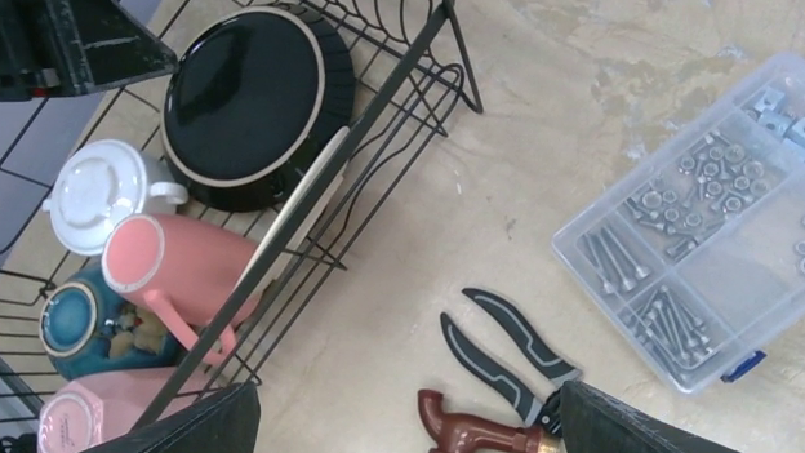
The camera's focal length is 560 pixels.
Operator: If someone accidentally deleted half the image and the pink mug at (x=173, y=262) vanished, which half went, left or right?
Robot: left
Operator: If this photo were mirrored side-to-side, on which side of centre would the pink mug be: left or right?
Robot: right
